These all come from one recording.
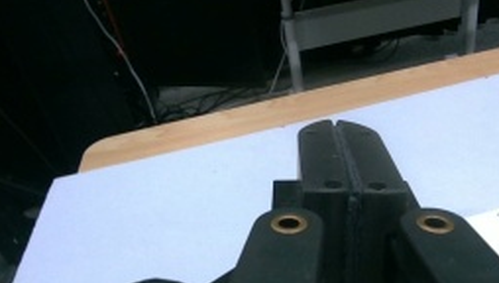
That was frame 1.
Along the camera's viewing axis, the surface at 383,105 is 39.0 centimeters out.
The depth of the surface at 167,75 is 218.3 centimeters.
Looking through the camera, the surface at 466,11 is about 172.5 centimeters away.
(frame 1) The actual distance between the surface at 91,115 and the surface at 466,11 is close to 150.9 centimeters.
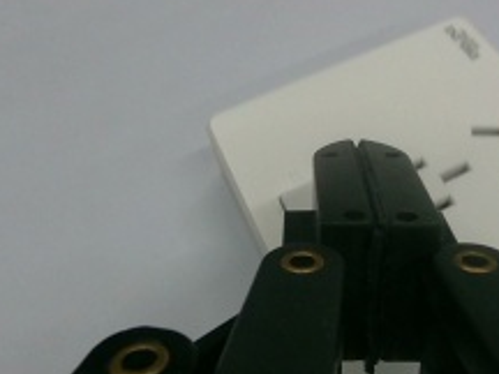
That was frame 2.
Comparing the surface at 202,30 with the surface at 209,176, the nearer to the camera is the surface at 209,176.
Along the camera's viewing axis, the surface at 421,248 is 7.9 centimeters out.
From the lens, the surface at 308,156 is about 13.7 centimeters away.
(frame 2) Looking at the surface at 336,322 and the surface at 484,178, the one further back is the surface at 484,178.
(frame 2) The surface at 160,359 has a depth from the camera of 6.3 centimeters.
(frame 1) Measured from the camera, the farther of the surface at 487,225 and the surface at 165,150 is the surface at 165,150.
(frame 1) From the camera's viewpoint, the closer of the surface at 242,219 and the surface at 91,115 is the surface at 242,219.
